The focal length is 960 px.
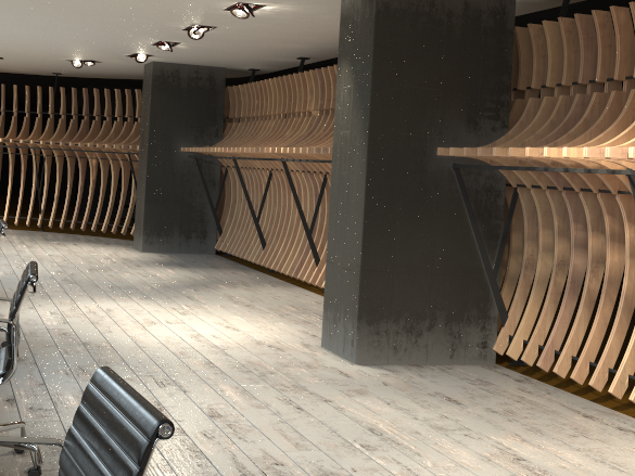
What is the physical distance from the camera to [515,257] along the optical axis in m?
7.47

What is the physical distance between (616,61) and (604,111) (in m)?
0.34

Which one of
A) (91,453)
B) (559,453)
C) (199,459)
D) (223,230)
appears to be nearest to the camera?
(91,453)

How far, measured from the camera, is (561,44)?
7.03 m

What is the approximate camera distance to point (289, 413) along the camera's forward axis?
5374 millimetres

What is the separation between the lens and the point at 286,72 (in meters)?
15.5

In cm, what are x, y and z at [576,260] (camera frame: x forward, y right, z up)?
(679, 175, -15)

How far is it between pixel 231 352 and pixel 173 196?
729 centimetres

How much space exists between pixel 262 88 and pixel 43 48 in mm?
3027

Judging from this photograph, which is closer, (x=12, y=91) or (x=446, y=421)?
(x=446, y=421)

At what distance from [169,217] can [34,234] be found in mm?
2960

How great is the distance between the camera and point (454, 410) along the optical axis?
18.9ft

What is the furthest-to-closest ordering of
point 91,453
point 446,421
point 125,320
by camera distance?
point 125,320 → point 446,421 → point 91,453

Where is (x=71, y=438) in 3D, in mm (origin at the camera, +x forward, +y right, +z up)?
(2168, -555, -452)

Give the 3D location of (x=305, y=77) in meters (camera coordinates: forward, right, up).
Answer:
(11.56, -0.14, 1.94)

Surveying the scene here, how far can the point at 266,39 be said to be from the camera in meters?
10.7

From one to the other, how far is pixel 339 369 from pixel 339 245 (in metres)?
0.98

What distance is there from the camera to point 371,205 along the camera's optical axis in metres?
6.81

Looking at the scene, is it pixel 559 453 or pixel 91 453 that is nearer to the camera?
pixel 91 453

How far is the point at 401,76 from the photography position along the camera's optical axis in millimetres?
6810

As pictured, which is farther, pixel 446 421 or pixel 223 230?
pixel 223 230

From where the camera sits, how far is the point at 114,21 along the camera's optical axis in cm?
979

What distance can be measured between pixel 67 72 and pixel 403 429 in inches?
492
